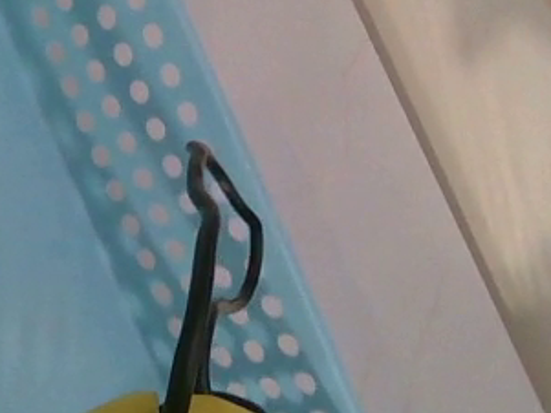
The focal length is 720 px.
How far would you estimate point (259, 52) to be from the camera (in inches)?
16.64

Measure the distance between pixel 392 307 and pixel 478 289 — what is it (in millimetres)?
129

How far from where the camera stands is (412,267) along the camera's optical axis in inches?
19.45

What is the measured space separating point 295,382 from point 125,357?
0.069m

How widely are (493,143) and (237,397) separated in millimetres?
354

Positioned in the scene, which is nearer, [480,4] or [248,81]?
[248,81]

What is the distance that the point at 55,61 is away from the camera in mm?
267

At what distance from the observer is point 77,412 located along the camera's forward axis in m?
0.260

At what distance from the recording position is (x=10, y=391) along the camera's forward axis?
240mm

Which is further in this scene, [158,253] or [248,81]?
[248,81]

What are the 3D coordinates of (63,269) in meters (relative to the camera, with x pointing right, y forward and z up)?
(-0.082, 0.270, -0.024)

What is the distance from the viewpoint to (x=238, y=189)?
248 millimetres

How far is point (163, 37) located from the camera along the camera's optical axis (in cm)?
24.3

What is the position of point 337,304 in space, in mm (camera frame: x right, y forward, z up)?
(33, 415, -54)

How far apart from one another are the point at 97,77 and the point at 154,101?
26mm

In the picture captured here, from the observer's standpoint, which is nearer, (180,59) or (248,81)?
(180,59)

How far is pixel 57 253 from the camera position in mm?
270

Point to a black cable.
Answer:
(204, 276)
